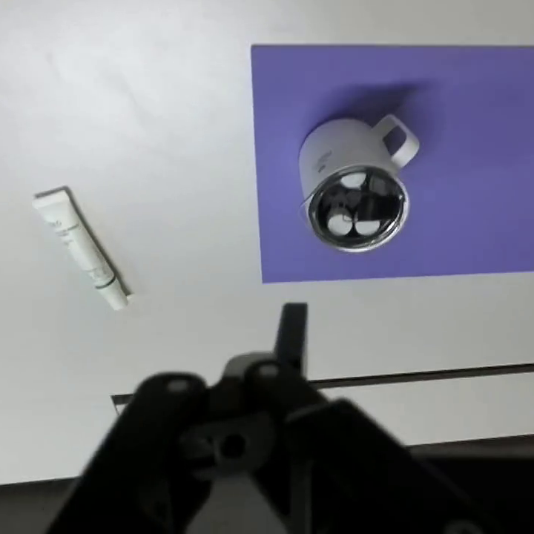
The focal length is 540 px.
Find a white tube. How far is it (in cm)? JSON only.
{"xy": [79, 243], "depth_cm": 53.4}
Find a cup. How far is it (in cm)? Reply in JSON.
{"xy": [336, 149], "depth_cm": 45.1}
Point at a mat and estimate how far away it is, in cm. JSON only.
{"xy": [491, 163], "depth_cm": 55.4}
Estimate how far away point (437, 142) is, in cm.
53.2
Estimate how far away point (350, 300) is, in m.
0.648
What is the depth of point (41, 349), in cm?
63.6
